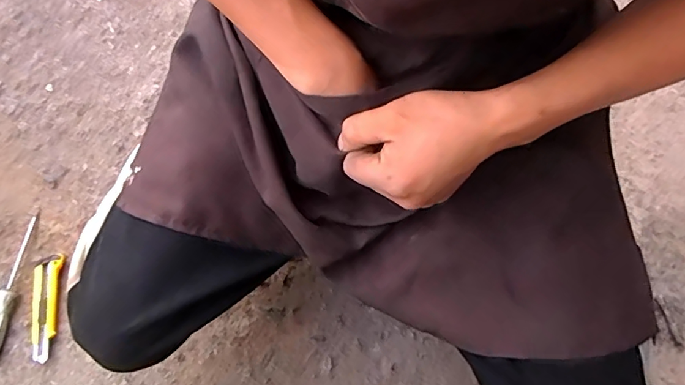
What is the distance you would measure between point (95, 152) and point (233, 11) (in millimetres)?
541

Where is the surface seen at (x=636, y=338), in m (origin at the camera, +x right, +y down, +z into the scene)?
(0.252, 0.124, 0.428)

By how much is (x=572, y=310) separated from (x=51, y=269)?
700 mm

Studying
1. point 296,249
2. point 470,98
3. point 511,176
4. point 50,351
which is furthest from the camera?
point 50,351

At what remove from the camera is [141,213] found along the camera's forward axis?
1.519 ft

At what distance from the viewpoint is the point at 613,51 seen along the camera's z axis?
1.001 feet

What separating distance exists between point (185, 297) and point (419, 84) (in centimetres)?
30.5

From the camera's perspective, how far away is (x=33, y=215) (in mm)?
759

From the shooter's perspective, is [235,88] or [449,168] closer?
[449,168]

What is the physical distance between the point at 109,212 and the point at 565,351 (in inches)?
17.43

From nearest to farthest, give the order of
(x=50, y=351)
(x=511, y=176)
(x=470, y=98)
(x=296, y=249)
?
1. (x=470, y=98)
2. (x=511, y=176)
3. (x=296, y=249)
4. (x=50, y=351)

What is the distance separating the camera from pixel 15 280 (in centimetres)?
72.2

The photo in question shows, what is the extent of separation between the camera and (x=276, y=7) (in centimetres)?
34.0

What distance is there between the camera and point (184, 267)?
1.546 feet

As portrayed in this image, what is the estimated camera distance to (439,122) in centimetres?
31.7

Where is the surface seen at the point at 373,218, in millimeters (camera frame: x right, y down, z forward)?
(29, 25, 468)

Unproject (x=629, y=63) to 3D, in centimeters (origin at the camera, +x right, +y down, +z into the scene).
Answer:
(17.7, -8.0, 30.3)

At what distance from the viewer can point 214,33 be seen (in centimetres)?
45.9

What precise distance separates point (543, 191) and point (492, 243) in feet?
0.209

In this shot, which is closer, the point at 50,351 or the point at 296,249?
the point at 296,249

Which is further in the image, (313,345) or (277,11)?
(313,345)

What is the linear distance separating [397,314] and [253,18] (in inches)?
12.02

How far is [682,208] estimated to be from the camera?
76.2cm
